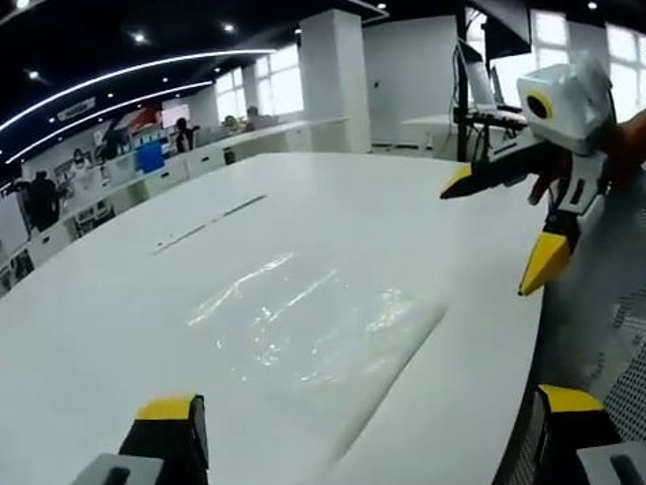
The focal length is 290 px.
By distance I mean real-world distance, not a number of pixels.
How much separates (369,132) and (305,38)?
84.87 inches

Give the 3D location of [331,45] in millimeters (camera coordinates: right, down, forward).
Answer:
(3, -3256, 3971)

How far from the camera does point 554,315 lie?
216mm

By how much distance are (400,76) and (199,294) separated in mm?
5483

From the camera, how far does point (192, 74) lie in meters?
5.87

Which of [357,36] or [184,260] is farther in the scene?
[357,36]

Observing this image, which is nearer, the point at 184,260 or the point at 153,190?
the point at 184,260

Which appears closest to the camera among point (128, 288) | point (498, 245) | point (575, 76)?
point (575, 76)

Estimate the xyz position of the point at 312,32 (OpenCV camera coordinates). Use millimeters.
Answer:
(-345, -3668, 4061)

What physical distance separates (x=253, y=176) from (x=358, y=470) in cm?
90.0

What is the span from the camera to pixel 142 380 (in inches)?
8.91

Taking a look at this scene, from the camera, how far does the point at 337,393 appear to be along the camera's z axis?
0.649ft

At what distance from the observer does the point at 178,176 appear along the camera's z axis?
8.039 ft

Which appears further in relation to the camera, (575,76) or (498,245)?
(498,245)

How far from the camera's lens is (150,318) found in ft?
1.05

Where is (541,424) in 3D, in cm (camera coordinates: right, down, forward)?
(6.6, 5.6, 5.6)

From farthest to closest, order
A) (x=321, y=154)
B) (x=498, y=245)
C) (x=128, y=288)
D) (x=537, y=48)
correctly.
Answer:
(x=537, y=48)
(x=321, y=154)
(x=128, y=288)
(x=498, y=245)

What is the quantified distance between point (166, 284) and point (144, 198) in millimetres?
2518

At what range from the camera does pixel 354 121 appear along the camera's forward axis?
455.2 centimetres

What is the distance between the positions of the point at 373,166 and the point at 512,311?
64.5 centimetres

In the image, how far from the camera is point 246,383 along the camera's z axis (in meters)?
0.22

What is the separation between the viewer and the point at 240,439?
0.558 ft

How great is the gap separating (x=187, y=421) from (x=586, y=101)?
29.4 cm
